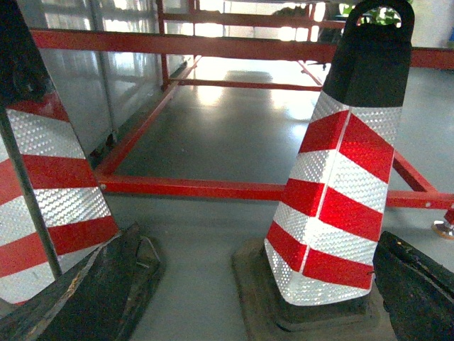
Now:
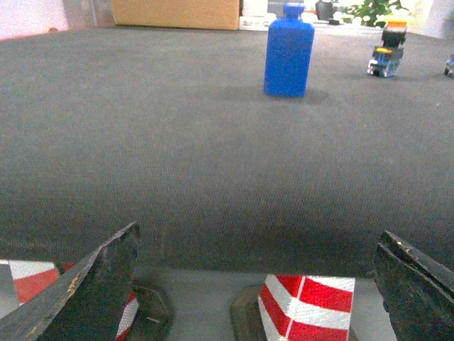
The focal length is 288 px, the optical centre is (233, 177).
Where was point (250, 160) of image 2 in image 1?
out of view
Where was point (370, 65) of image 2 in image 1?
out of view
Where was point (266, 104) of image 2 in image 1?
out of view
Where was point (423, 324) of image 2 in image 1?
on the gripper
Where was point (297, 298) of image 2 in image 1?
[316, 218]
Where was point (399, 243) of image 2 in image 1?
on the gripper
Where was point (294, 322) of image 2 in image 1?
[311, 250]
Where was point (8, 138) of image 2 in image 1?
out of view
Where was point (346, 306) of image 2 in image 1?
[374, 232]
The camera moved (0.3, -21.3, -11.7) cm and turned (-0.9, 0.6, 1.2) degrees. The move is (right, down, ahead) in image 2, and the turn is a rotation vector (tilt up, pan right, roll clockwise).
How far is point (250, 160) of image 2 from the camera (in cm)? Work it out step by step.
In image 1: out of view, so can't triangulate
Depth by eye ≈ 20.5 cm
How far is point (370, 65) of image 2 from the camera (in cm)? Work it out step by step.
In image 1: out of view, so can't triangulate
Depth by eye ≈ 43.0 cm
